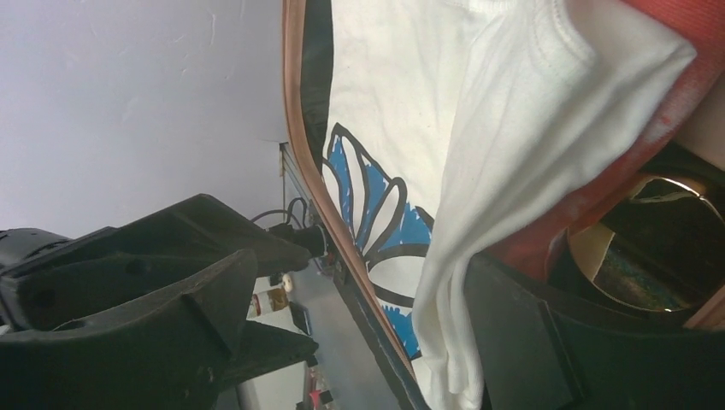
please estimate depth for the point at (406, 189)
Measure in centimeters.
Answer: ~25.6cm.
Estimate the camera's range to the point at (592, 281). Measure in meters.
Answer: ~0.161m.
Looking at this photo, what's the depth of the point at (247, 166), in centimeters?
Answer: ~92.6cm.
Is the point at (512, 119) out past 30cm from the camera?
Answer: No.
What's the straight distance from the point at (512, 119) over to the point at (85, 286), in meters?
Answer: ~0.178m.
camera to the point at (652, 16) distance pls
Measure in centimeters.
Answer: ~9.8cm.
